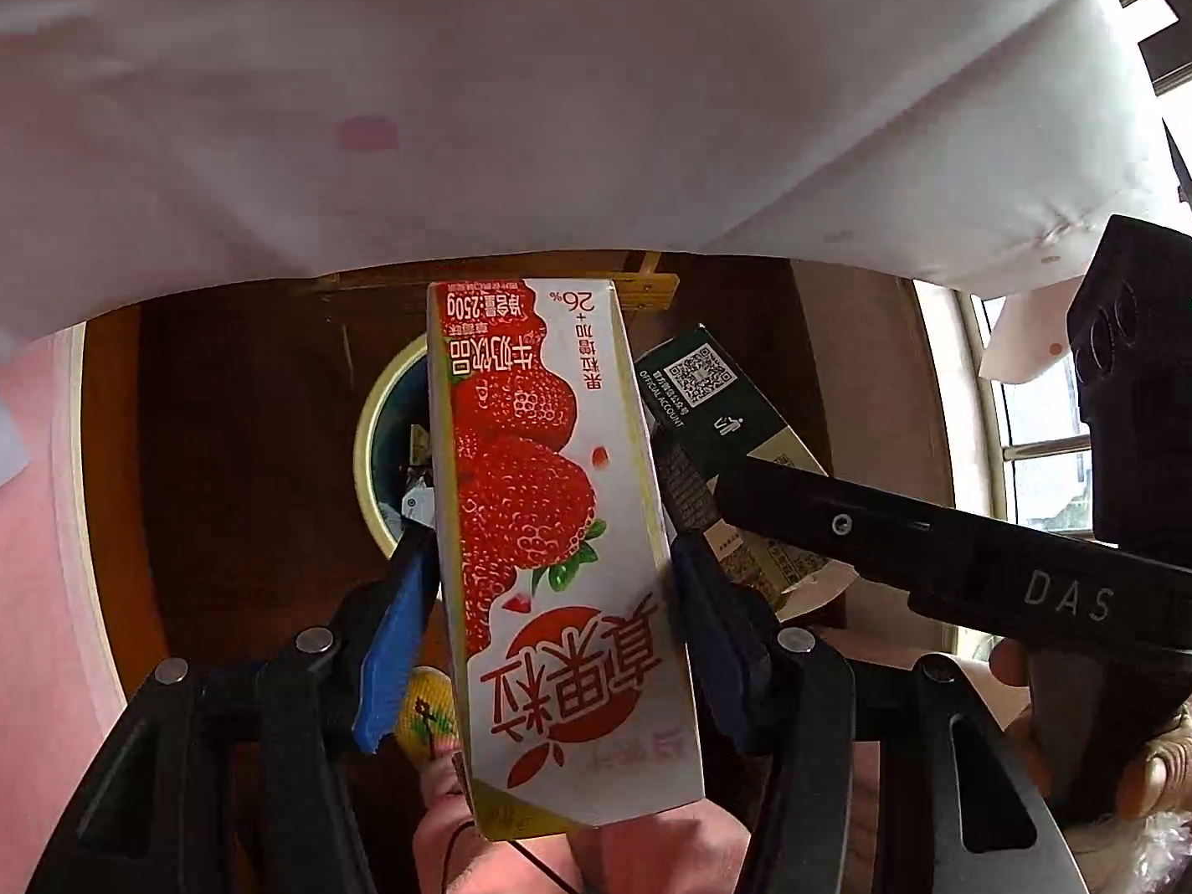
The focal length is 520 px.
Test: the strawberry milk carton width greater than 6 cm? no
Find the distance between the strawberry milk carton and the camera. 8.5 cm
